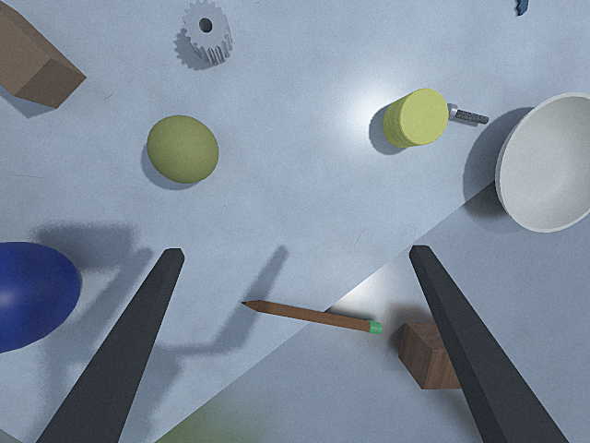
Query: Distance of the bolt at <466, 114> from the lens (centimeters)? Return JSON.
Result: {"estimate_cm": 19.6}
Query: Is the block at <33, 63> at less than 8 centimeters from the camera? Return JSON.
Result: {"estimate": false}
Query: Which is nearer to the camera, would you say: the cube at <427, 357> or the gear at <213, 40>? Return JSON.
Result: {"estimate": "gear"}
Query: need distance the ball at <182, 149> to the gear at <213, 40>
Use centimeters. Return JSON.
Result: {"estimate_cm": 7.1}
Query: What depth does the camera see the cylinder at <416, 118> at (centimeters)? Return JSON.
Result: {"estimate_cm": 17.4}
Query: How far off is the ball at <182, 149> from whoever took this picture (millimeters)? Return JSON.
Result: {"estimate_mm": 142}
